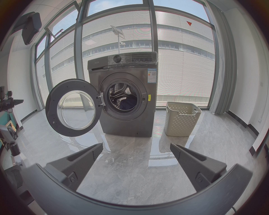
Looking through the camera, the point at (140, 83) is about 55 cm away.
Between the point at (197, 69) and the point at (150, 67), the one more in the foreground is the point at (150, 67).
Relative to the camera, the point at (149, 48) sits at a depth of 101 cm.
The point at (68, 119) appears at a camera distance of 41 cm.
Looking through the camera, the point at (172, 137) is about 77 cm away.
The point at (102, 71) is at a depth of 53 cm.
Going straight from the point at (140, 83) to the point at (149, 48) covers 95 cm.
